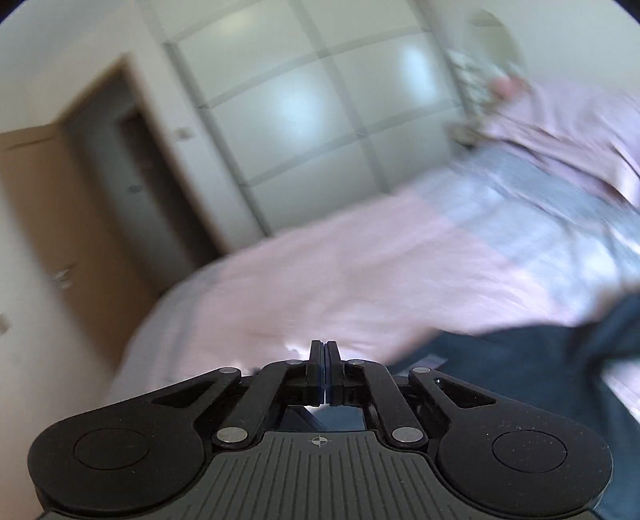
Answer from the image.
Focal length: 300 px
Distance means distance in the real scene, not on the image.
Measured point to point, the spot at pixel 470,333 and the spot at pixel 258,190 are 185 cm apart.
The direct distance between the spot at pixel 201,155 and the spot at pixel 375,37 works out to 143 cm.
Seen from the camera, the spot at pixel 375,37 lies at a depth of 145 cm.
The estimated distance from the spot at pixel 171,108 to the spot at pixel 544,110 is 210 cm.
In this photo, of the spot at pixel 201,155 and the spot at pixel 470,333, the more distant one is the spot at pixel 201,155.
